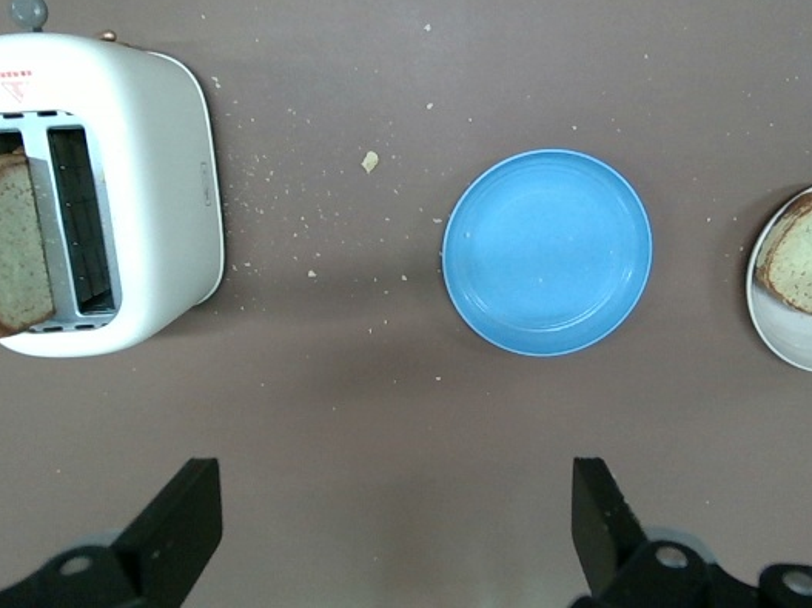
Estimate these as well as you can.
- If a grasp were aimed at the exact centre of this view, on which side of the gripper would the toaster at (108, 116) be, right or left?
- left
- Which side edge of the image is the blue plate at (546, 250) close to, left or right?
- right
